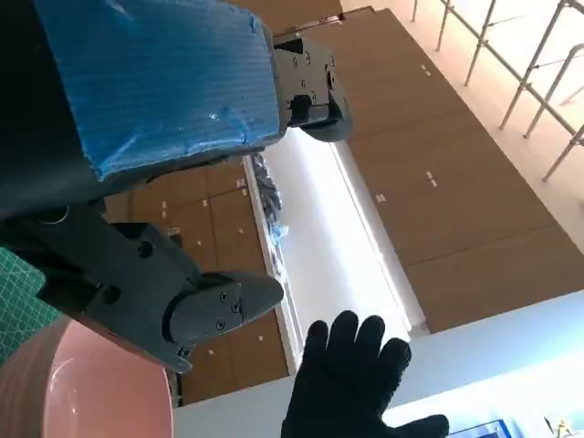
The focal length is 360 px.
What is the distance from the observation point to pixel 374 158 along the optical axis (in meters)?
2.24

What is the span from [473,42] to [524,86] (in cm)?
93.9

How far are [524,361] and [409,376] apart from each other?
29.9cm

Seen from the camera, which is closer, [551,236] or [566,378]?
[566,378]

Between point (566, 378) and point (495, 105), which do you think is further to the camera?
point (495, 105)

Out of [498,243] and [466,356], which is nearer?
[466,356]

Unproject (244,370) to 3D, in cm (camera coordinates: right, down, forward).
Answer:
(-22.4, 71.2, 170.7)

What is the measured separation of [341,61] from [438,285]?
190.0 centimetres

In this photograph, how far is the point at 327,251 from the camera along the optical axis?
2.24 m

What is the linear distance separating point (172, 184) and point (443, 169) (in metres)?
1.75

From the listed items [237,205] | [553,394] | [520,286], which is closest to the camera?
[553,394]

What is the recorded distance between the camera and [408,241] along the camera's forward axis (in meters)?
1.92

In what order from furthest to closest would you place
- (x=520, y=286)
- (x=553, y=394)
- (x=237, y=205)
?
(x=237, y=205)
(x=520, y=286)
(x=553, y=394)

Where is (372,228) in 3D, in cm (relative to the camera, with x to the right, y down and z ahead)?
(47.9, 4.2, 209.8)

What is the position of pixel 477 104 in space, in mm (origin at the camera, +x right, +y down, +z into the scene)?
(1616, -1012, 3071)

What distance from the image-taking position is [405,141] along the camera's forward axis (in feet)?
7.40

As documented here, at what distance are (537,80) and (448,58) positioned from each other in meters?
0.91

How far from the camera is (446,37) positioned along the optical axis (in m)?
3.62

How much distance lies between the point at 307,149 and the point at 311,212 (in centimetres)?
58.1

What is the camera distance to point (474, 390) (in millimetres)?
955

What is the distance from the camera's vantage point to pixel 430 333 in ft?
5.55

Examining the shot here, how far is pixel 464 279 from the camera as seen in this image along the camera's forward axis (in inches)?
68.90

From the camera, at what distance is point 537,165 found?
102.99 inches
